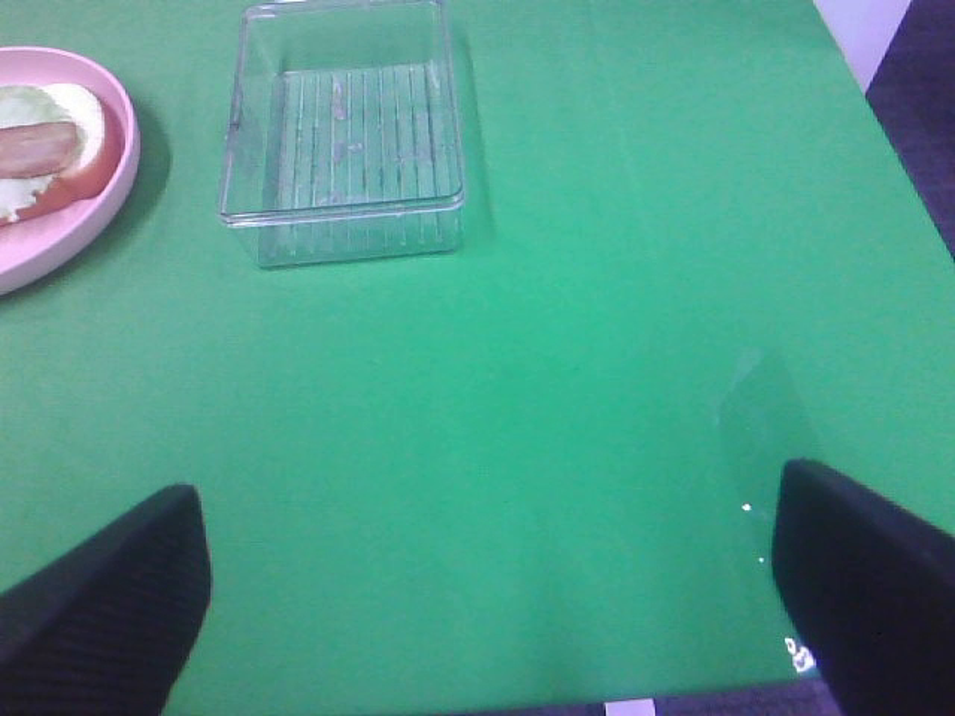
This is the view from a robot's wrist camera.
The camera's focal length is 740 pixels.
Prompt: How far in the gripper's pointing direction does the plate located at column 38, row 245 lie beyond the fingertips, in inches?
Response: 12.9 inches

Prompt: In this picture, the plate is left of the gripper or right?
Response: Left

